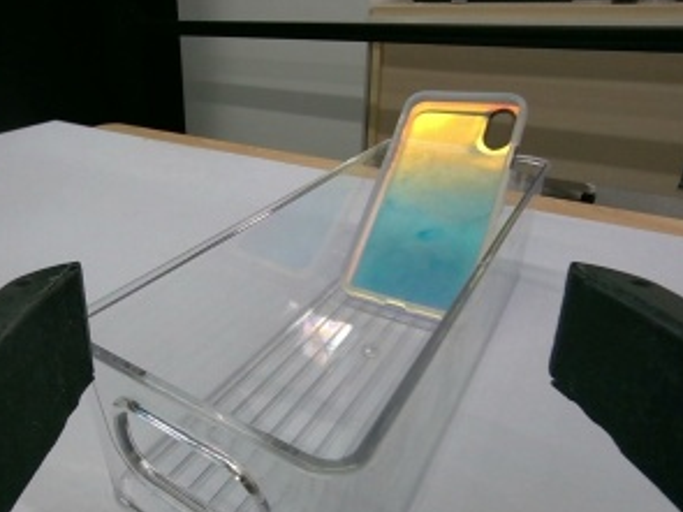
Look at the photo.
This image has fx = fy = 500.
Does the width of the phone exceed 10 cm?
No

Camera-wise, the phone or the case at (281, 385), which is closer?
case

